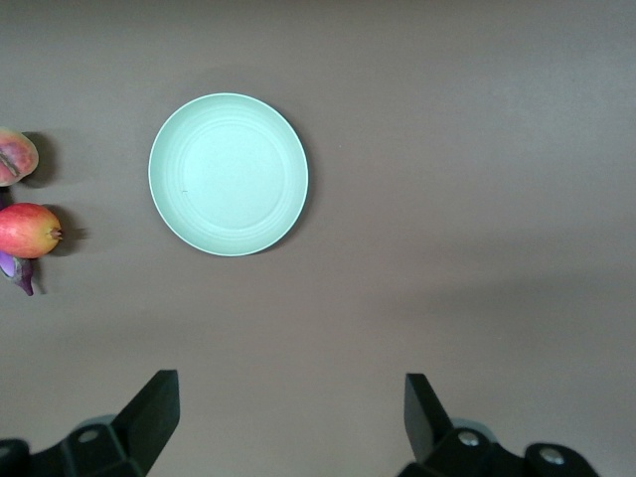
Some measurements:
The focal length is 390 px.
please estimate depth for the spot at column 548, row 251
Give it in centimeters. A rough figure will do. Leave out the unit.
56
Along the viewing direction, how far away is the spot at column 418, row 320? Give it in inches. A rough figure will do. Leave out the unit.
23
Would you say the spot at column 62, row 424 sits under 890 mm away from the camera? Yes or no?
yes
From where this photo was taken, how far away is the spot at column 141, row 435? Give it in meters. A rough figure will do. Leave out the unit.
0.12
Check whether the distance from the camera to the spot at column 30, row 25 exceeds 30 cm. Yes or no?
yes
